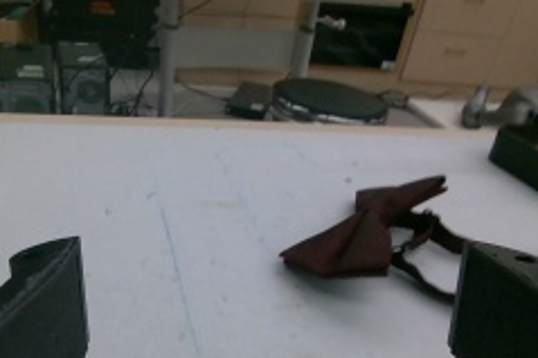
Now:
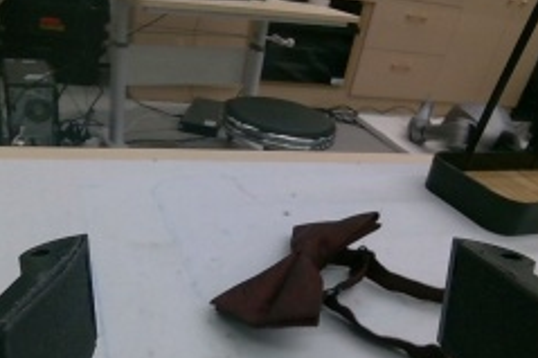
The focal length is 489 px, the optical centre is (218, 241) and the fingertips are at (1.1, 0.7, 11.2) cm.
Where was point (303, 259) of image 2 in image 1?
[371, 216]
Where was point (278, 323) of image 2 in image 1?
[347, 273]
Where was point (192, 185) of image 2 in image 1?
[254, 153]
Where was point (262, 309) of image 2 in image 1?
[331, 261]
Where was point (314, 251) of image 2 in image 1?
[381, 209]
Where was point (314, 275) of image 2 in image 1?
[382, 231]
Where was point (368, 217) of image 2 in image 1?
[434, 180]
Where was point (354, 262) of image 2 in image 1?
[418, 225]
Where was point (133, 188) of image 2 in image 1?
[198, 153]
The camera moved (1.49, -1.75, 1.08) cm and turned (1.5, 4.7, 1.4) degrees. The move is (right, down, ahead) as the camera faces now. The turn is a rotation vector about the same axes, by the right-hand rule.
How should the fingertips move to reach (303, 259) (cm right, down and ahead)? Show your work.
Same point in image 1: (371, 216)
Lens distortion: small
With the camera's turn undone = (371, 216) rotated by (-1.5, -4.7, -1.4) degrees = (327, 226)
Parallax in y = 226 − 259 = -33 px
Pixels from centre = 226 − 241 = -15 px
Depth = (focal length × move down − pixels from centre × move ahead) ÷ parallax = (489 × (-1.75) − (-15) × 1.08) ÷ (-33) = (-855.75 − (-16.2)) ÷ (-33) = -839.55 ÷ (-33) = 25.4 cm
Right of the camera = (x − centre x) × depth ÷ focal length = (303 − 218) × 25.4 ÷ 489 = 4.4 cm
Down from the camera = (y − centre y) × depth ÷ focal length = (259 − 241) × 25.4 ÷ 489 = 0.9 cm
From the fingertips = (right, down, depth) − fingertips = (4.4, 0.9, 25.4) − (1.1, 0.7, 11.2) = (3.3, 0.2, 14.2) cm
Would closing now pinch that exact spot? no
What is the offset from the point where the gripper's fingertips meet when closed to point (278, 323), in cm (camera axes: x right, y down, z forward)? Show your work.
Same point in image 1: (347, 273)
Lens distortion: small
With the camera's turn undone = (347, 273) rotated by (-1.5, -4.7, -1.4) degrees = (306, 283)
Parallax in y = 283 − 323 = -40 px
Pixels from centre = 283 − 241 = 42 px
Depth = (focal length × move down − pixels from centre × move ahead) ÷ parallax = (489 × (-1.75) − 42 × 1.08) ÷ (-40) = (-855.75 − 45.36) ÷ (-40) = -901.11 ÷ (-40) = 22.5 cm
Right of the camera = (x − centre x) × depth ÷ focal length = (278 − 218) × 22.5 ÷ 489 = 2.8 cm
Down from the camera = (y − centre y) × depth ÷ focal length = (323 − 241) × 22.5 ÷ 489 = 3.8 cm
From the fingertips = (right, down, depth) − fingertips = (2.8, 3.8, 22.5) − (1.1, 0.7, 11.2) = (1.7, 3.1, 11.3) cm
Would closing now pinch that exact spot? no
